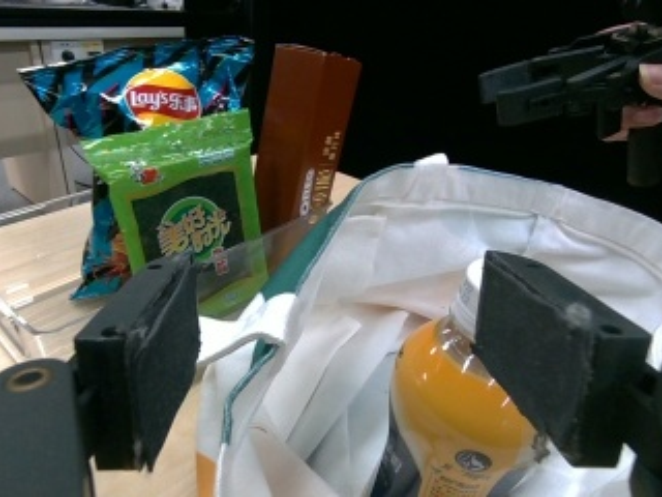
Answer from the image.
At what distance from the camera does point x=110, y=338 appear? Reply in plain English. It's about 2.5 inches away.
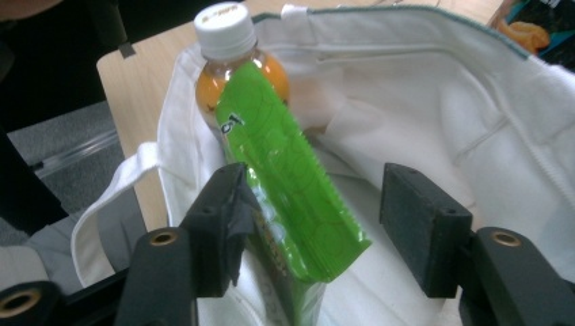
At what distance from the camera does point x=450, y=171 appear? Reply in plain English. It's about 9.4 inches away.
